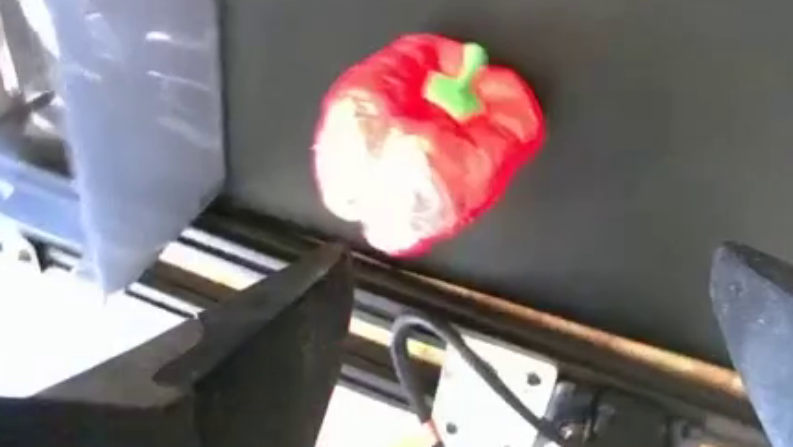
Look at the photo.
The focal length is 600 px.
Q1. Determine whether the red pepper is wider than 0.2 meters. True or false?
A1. false

